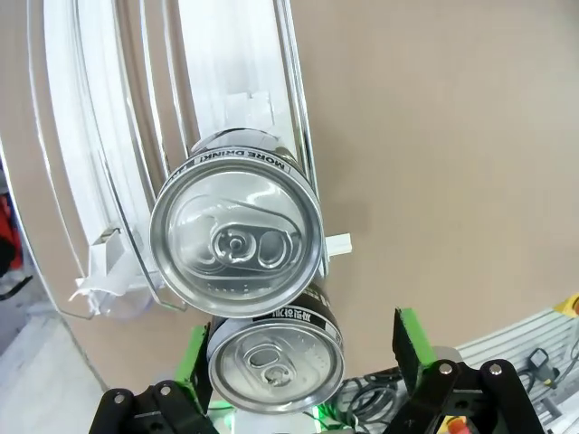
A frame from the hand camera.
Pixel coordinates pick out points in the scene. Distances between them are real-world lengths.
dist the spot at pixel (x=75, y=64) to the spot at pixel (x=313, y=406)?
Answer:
27.0 centimetres.
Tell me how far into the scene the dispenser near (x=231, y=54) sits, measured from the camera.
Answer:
20.1 centimetres.
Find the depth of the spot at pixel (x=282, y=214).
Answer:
9.9 centimetres.
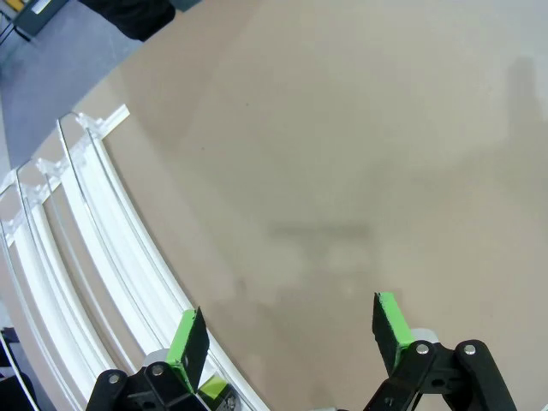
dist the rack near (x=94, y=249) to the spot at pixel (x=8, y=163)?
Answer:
190.4 centimetres.
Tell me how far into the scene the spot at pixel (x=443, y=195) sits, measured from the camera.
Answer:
23.3 centimetres.
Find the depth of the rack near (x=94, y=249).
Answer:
26.5 centimetres.
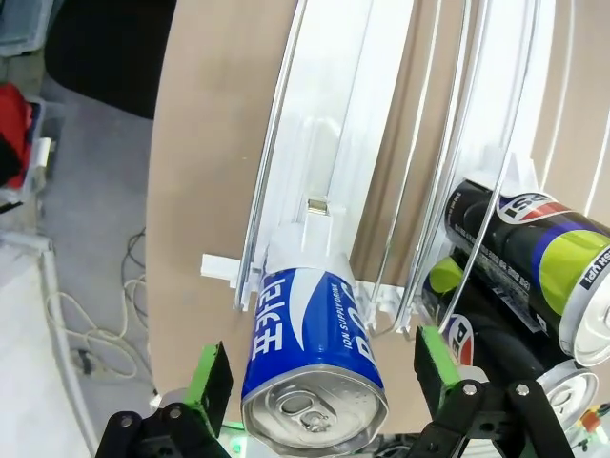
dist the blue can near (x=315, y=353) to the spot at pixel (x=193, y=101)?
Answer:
17.4 centimetres.
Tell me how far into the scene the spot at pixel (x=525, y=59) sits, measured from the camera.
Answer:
18.9 centimetres.
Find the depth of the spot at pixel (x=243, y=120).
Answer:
20.9 centimetres.
